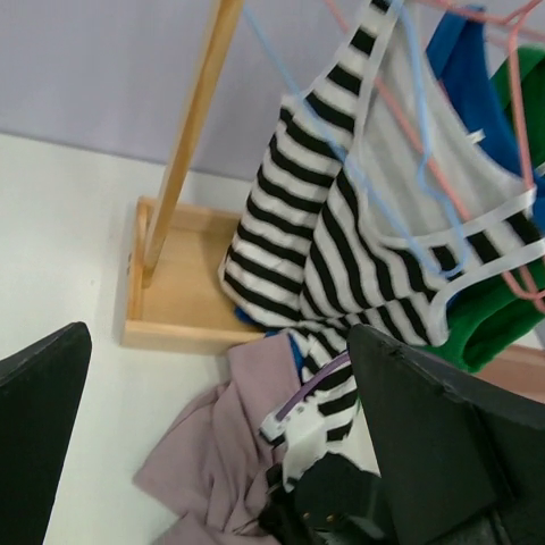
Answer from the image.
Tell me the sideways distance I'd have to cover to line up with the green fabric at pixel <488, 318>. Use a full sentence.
Laterally, the green fabric at pixel <488, 318> lies away from the gripper tips by 28.1 cm to the right.
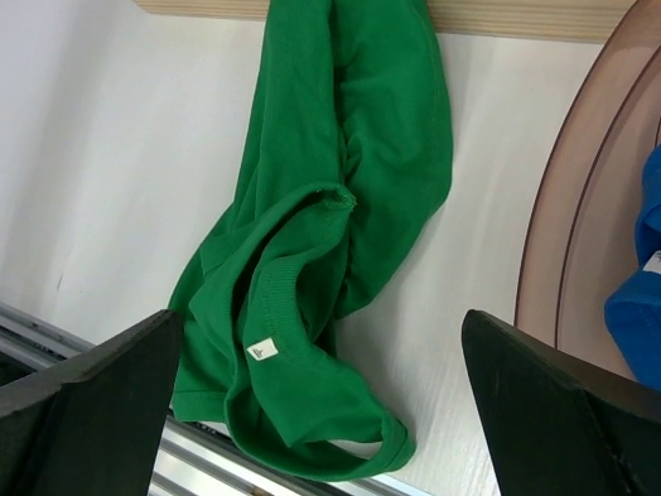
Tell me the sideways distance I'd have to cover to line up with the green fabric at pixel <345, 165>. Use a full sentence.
Laterally, the green fabric at pixel <345, 165> lies away from the gripper tips by 1.6 cm to the right.
